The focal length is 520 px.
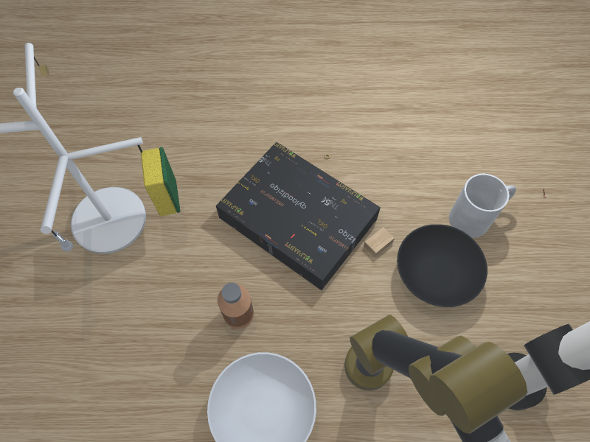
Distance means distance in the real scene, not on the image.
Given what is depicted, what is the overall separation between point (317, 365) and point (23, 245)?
0.597 m

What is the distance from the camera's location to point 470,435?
542 mm

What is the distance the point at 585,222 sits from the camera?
1.007m

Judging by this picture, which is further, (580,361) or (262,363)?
(262,363)

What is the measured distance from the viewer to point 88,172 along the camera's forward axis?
1066 mm

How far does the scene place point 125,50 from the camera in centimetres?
121.9

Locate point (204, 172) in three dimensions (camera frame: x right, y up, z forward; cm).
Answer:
(-18.4, 9.8, 106.4)

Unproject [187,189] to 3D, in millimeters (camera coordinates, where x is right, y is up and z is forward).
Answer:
(-215, 63, 1046)

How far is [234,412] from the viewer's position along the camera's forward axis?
0.849m

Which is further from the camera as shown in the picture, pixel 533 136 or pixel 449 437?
pixel 533 136

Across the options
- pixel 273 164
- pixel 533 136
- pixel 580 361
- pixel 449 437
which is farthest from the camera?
pixel 533 136

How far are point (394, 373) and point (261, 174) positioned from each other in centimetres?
43.4

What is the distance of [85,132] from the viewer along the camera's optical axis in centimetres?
111.3

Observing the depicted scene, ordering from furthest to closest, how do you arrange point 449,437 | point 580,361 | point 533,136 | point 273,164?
point 533,136
point 273,164
point 449,437
point 580,361

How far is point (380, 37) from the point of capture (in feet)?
4.047

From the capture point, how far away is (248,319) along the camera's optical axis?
35.16 inches

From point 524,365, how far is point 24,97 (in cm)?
79.2

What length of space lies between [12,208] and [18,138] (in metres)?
0.171

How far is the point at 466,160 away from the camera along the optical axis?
1073mm

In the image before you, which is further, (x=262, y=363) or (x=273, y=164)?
(x=273, y=164)

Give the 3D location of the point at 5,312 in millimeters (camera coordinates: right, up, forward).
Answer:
(-517, -164, 933)

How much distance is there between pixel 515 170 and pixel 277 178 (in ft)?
1.592

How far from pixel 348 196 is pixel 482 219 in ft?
0.794
